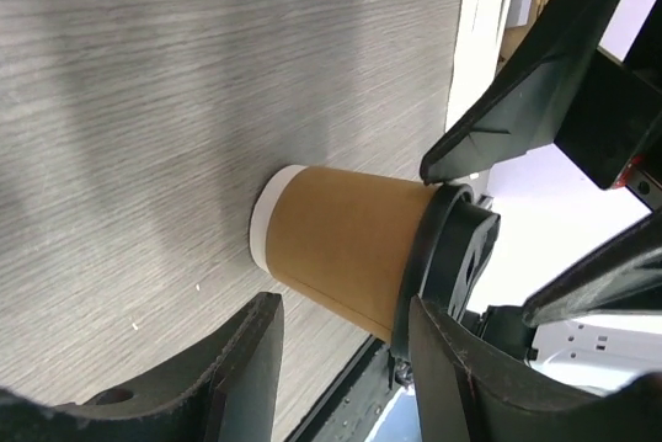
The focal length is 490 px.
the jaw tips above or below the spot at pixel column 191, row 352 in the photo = above
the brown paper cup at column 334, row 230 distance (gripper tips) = 7.2 centimetres
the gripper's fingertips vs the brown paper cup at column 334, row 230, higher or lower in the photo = lower
